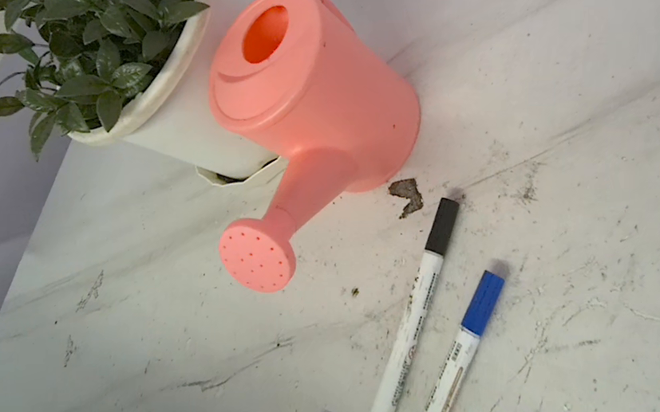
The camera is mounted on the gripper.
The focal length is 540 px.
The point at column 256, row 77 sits 0.322m from the camera.
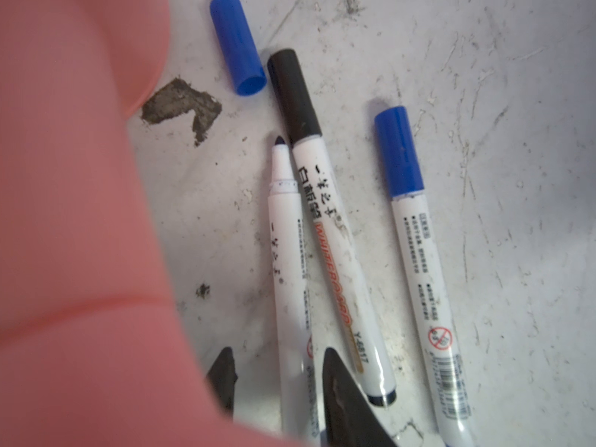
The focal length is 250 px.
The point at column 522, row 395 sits 0.126m from the camera.
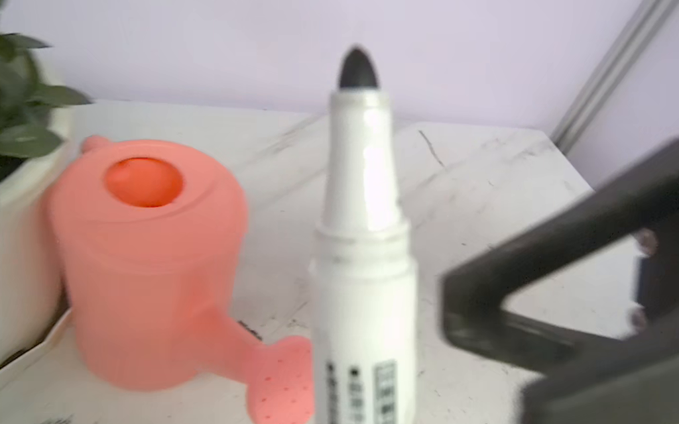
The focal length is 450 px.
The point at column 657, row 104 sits 0.650m from the camera.
